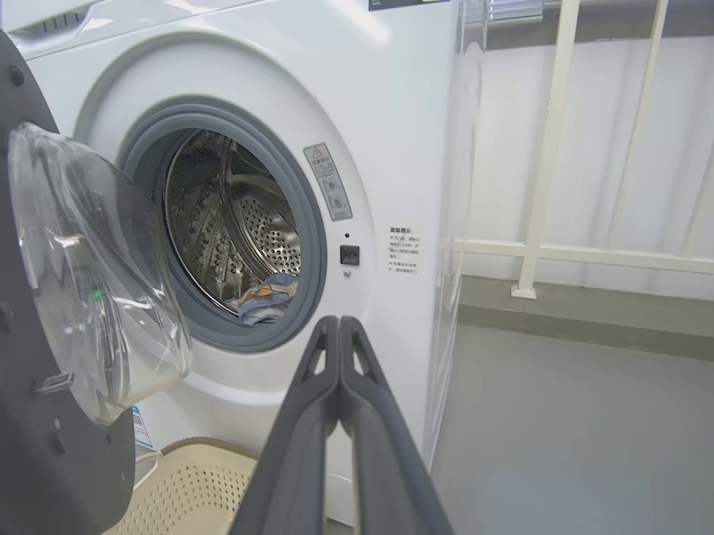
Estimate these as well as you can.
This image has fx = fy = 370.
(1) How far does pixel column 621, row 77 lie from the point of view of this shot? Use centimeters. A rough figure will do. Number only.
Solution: 96
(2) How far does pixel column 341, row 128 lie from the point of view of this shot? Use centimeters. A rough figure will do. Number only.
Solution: 34
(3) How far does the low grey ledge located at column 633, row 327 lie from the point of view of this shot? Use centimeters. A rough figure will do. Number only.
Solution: 102
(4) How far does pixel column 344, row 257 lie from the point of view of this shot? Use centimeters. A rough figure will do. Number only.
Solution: 41
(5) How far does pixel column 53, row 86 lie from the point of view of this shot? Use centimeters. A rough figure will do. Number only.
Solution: 41
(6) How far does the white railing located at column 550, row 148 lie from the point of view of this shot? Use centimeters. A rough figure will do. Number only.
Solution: 98
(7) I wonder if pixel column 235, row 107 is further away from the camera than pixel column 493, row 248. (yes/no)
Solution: No
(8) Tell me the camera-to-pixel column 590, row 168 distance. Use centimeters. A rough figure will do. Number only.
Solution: 105
